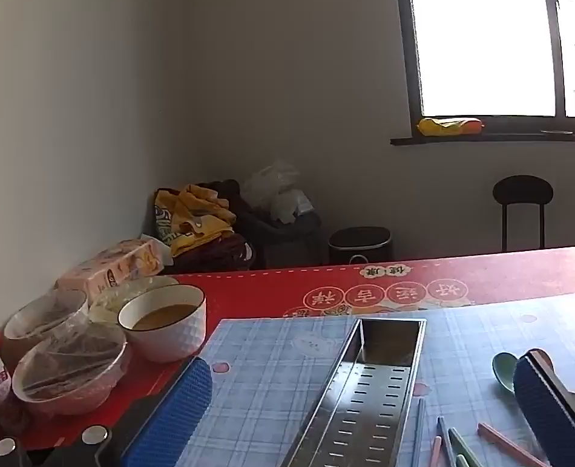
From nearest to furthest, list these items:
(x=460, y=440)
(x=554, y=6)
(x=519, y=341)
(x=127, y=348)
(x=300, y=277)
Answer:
(x=460, y=440), (x=519, y=341), (x=127, y=348), (x=300, y=277), (x=554, y=6)

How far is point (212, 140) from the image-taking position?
148.8cm

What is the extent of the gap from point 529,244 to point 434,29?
0.98 meters

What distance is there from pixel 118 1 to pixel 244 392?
113.3 centimetres

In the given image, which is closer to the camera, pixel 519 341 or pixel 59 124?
pixel 519 341

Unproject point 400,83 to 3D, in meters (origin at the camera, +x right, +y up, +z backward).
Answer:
(0.405, 0.571, -1.281)

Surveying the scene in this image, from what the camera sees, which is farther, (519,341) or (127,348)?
(127,348)

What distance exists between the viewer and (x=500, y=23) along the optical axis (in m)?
1.21

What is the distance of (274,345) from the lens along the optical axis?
53.0 centimetres

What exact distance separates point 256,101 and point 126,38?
596 mm

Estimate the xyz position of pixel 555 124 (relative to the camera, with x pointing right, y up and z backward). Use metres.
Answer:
(1.124, 0.494, -1.252)

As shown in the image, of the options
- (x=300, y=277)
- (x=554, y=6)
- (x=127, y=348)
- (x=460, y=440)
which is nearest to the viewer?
(x=460, y=440)

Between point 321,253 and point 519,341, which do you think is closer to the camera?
point 519,341

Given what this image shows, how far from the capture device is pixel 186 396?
97 millimetres

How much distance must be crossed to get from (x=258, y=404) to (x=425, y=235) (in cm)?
116.8

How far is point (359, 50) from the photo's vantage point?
4.196 feet

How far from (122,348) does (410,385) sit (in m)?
0.37

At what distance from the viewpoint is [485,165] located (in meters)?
1.28

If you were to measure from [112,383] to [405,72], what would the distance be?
1337 mm

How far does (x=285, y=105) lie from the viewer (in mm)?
1396

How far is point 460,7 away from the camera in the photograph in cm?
123.8

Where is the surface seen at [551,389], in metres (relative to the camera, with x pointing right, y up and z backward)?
(0.063, -0.039, -0.069)

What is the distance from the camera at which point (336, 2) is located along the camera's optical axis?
124.2 cm
